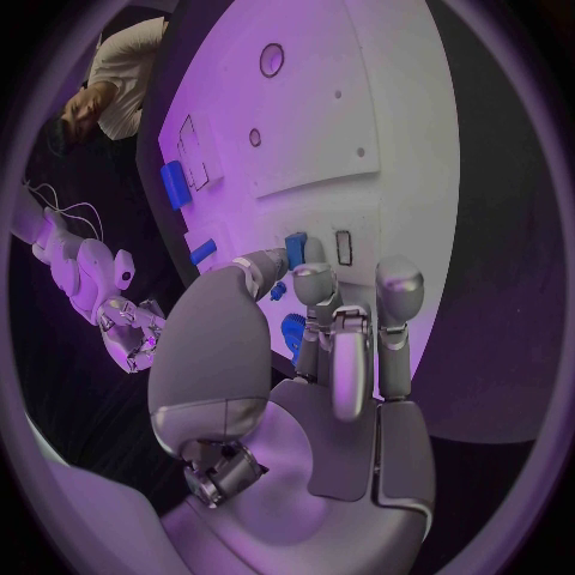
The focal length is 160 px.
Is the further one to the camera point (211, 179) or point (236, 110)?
point (211, 179)

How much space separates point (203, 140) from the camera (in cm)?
13.2

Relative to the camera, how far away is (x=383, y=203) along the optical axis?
0.291 ft

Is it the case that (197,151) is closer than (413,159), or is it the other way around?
(413,159)

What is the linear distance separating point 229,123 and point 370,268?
163 mm

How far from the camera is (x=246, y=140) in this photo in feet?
0.376

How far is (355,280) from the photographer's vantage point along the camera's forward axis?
0.122m

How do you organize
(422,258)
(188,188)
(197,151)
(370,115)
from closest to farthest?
1. (370,115)
2. (422,258)
3. (197,151)
4. (188,188)

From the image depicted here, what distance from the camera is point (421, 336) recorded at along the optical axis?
0.374 ft

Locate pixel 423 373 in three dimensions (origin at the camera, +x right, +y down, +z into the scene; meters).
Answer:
(0.140, 0.071, 0.130)

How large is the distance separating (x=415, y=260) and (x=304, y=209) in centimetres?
8.7

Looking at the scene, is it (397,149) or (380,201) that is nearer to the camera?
(397,149)

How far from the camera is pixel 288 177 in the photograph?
0.113 metres

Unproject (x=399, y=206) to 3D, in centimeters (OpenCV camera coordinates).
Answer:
(6.8, -4.1, 8.4)

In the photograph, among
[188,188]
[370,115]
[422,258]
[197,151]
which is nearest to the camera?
[370,115]

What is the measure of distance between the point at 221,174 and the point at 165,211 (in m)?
0.320

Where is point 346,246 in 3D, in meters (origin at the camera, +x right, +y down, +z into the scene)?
(0.041, -0.025, 0.113)

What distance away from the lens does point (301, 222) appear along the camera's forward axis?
0.127 meters

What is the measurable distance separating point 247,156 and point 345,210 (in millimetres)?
92

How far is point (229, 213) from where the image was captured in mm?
184

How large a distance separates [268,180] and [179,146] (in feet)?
0.523

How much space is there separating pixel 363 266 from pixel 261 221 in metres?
0.100

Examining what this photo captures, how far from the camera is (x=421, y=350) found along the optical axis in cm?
12.0
